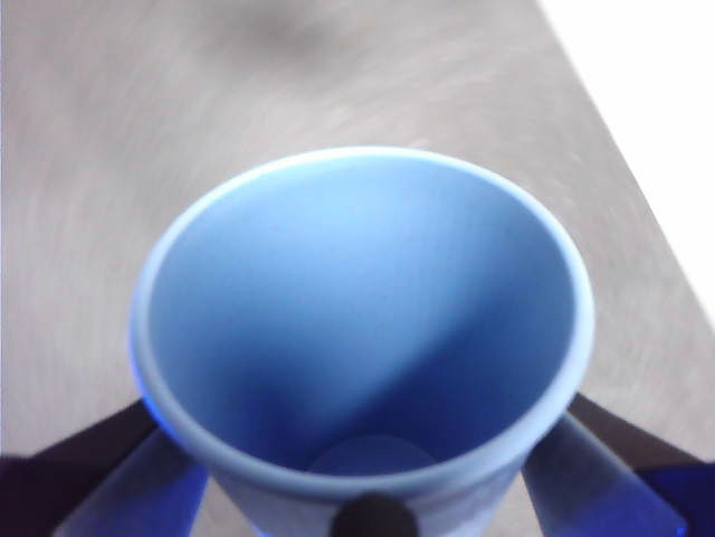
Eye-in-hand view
Q1. how far away is the cup near column 363, row 337 from the camera in this shot
Answer in a sentence.
A1. The estimated depth of the cup near column 363, row 337 from the camera is 13.9 centimetres.

Q2. Say whether the spot at pixel column 346, row 180 is located less than 30 centimetres from the camera that shot this. True or false?
A2. true

